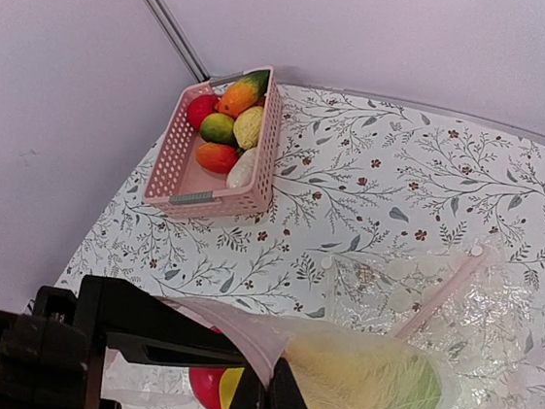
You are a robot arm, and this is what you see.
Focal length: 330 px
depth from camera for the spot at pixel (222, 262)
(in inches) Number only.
20.0

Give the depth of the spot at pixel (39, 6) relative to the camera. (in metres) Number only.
0.454

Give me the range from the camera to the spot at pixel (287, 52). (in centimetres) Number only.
63.5

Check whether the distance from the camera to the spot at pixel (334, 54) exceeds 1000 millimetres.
no

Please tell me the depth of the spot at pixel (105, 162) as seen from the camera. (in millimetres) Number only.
710

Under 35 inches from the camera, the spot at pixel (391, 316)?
yes

